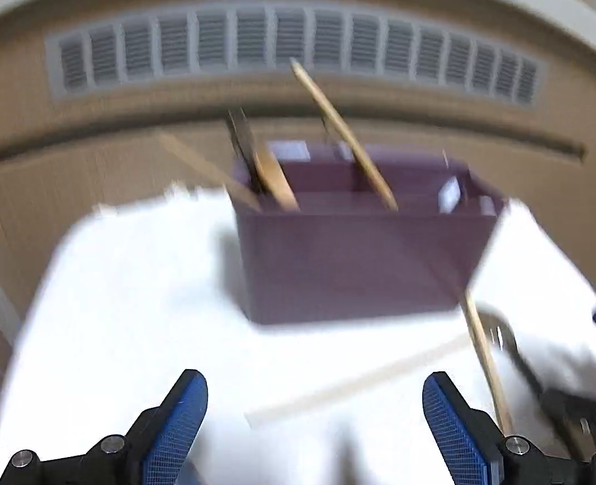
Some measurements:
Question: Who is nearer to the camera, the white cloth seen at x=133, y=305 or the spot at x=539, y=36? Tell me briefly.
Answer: It's the white cloth seen at x=133, y=305.

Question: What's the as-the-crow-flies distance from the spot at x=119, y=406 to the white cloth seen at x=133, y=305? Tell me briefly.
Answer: Roughly 9.0 centimeters in a straight line.

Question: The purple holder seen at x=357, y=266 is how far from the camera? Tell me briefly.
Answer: Around 21.3 centimeters.

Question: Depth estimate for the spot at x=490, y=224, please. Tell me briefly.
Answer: The depth is 20.6 centimeters.

